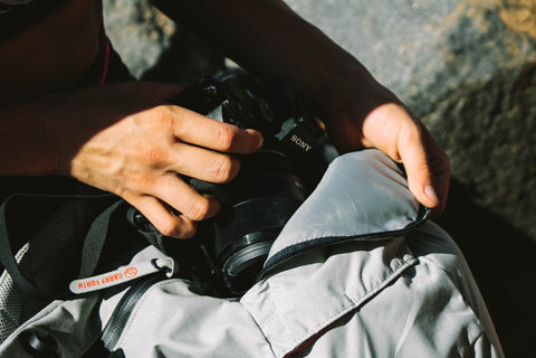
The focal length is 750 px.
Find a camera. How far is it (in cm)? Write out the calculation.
Pixel: (254, 184)
Edges: (216, 295), (276, 85)
Size in pixels = sqrt((276 - 216)^2 + (295 - 85)^2) = 218 px
Physical size: about 17.2 cm
Depth = focal length * physical size / size in pixels = 750 * 17.2 / 218 = 59.2 cm
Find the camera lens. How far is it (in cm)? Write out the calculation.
Pixel: (255, 217)
Edges: (227, 286), (279, 154)
Size in pixels = sqrt((279 - 227)^2 + (286 - 154)^2) = 142 px
Physical size: about 10.9 cm
Depth = focal length * physical size / size in pixels = 750 * 10.9 / 142 = 57.6 cm
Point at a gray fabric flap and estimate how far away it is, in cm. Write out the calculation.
Pixel: (353, 203)
Edges: (270, 250), (405, 180)
Size in pixels = sqrt((405 - 270)^2 + (250 - 180)^2) = 152 px
Physical size: about 11.4 cm
Depth = focal length * physical size / size in pixels = 750 * 11.4 / 152 = 56.2 cm
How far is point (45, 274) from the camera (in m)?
0.573
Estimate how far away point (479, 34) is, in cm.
79.4
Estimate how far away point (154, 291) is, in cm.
54.6
